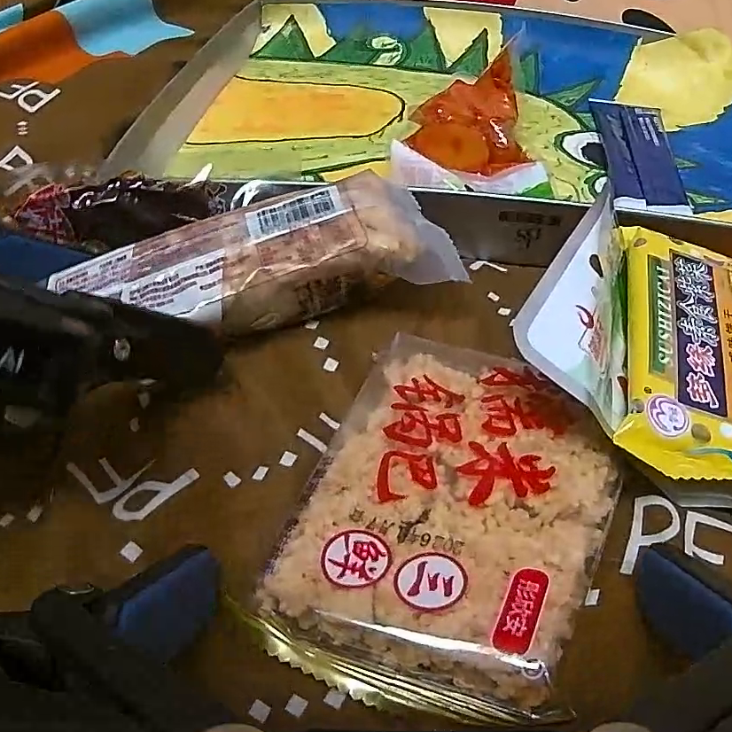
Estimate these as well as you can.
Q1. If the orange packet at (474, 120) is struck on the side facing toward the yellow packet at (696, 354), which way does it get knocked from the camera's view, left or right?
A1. left

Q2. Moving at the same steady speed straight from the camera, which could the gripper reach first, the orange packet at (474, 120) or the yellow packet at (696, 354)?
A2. the yellow packet

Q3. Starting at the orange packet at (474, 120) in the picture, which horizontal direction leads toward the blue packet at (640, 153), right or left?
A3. right

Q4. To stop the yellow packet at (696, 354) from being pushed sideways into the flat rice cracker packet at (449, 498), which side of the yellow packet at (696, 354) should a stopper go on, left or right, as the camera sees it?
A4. left

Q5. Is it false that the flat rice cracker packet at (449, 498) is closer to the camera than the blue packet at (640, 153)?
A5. no

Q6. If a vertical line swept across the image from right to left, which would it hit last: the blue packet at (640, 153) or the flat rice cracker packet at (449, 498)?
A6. the flat rice cracker packet

